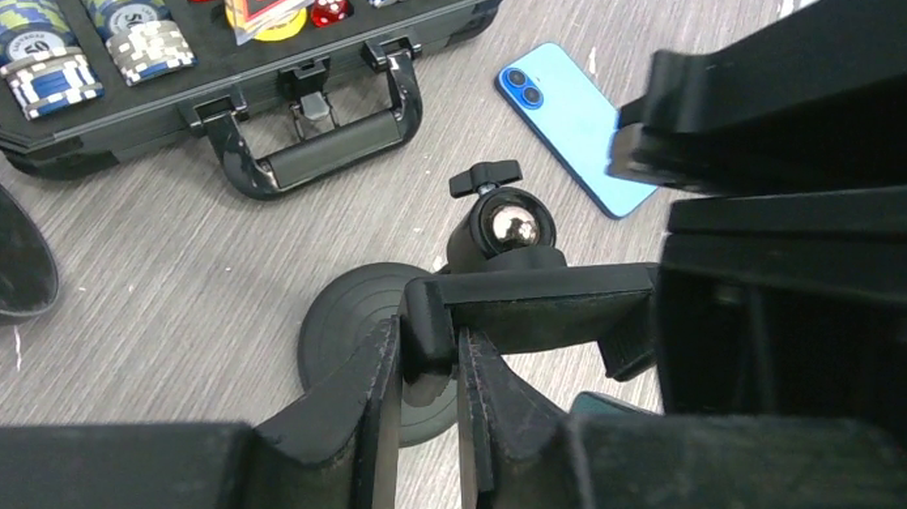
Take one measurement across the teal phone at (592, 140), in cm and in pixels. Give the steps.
Real span ≈ 14.5 cm
Edges: (521, 58), (643, 199)
Apparent span = √((643 - 521)² + (199 - 58)²) = 186 px
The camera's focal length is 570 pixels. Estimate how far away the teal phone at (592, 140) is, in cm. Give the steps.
Distance from the camera = focal length × real span / apparent span = 570 × 14.5 / 186 = 44.4 cm
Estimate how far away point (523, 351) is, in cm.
15.7
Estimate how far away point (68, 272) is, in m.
0.317
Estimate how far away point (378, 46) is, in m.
0.361
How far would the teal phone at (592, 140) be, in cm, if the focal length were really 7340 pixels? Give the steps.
Distance from the camera = focal length × real span / apparent span = 7340 × 14.5 / 186 = 572.2 cm
